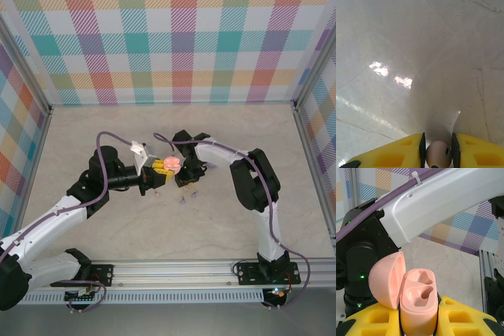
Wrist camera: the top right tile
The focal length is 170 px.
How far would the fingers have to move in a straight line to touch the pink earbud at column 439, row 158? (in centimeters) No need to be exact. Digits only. 1
